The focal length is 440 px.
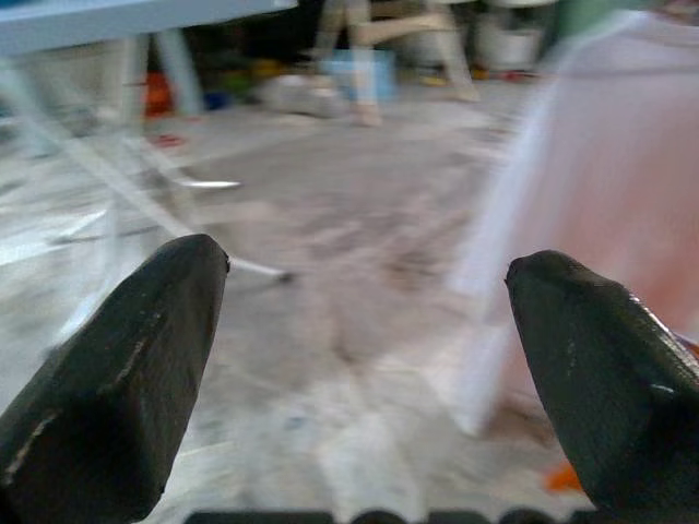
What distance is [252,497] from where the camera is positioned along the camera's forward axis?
82.9cm

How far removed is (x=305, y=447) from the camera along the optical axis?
89.1 cm

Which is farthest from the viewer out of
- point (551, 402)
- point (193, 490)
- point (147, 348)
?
point (193, 490)

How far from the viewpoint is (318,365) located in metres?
1.03

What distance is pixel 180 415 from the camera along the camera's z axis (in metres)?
0.07

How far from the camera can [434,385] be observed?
0.97 meters

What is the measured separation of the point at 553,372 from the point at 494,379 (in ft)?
2.38

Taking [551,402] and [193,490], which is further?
[193,490]

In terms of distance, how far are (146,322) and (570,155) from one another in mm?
533

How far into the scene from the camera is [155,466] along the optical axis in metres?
0.07

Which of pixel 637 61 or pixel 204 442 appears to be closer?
pixel 637 61

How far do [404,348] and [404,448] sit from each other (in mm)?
234

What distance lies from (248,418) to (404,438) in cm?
32.9

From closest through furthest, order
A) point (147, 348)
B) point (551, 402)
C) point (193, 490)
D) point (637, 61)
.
point (147, 348), point (551, 402), point (637, 61), point (193, 490)

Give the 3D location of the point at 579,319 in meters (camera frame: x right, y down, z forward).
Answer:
(0.038, 0.010, 0.073)

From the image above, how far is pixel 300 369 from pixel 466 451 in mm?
394

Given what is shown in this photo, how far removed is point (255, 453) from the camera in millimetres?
888

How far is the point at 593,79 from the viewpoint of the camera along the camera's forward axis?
0.46 meters

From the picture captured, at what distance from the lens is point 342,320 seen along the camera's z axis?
1.12 meters

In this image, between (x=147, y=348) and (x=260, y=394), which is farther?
(x=260, y=394)

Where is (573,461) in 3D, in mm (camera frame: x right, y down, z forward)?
(40, 36, 78)

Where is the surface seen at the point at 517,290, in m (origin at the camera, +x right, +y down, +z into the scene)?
(0.038, 0.008, 0.101)

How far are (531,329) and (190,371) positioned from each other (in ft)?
0.22
